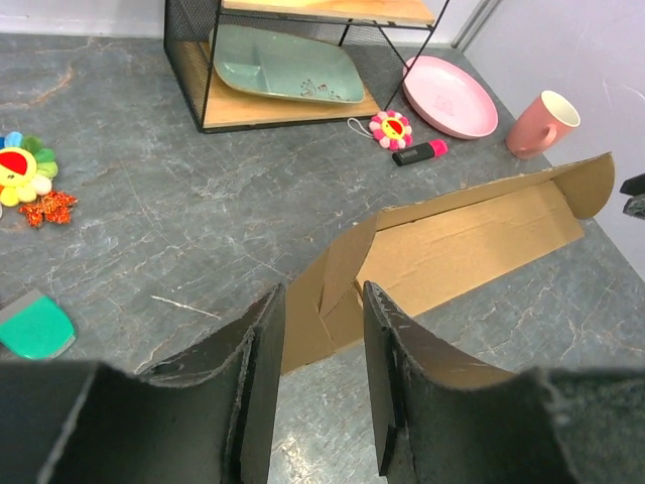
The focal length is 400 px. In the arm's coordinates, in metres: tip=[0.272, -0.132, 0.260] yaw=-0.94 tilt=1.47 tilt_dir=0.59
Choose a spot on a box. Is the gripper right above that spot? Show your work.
Box: pixel (428, 251)
Where the gripper would land: (230, 413)
Gap right in the picture ≈ 0.098 m
Gap up in the picture ≈ 0.077 m
Picture right, in the arm's axes = (cos(yaw), sin(yaw)) = (cos(-0.94), sin(-0.94)) = (0.590, -0.808)
Picture up, in the arm's axes = (-sin(yaw), cos(yaw)) = (0.808, 0.590)
Move = gap right × picture right + gap up × picture up = 0.098 × (0.590, -0.808) + 0.077 × (0.808, 0.590) = (0.120, -0.034) m
New position = tip + move = (0.272, -0.132) + (0.120, -0.034) = (0.392, -0.166) m
Distance to move = √(0.120² + (-0.034)²) = 0.125 m
Lined up (within 0.02 m)? 0.125 ≥ 0.02, so no
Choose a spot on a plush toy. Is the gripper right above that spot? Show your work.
Plush toy: pixel (27, 165)
Where the gripper would land: (230, 413)
Gap right in the picture ≈ -0.219 m
Gap up in the picture ≈ 0.197 m
Picture right, in the arm's axes = (cos(yaw), sin(yaw)) = (cos(-0.94), sin(-0.94)) = (0.590, -0.808)
Picture up, in the arm's axes = (-sin(yaw), cos(yaw)) = (0.808, 0.590)
Move = gap right × picture right + gap up × picture up = -0.219 × (0.590, -0.808) + 0.197 × (0.808, 0.590) = (0.030, 0.293) m
New position = tip + move = (0.272, -0.132) + (0.030, 0.293) = (0.302, 0.161) m
Distance to move = √(0.030² + 0.293²) = 0.295 m
Lined up (within 0.02 m)? 0.295 ≥ 0.02, so no
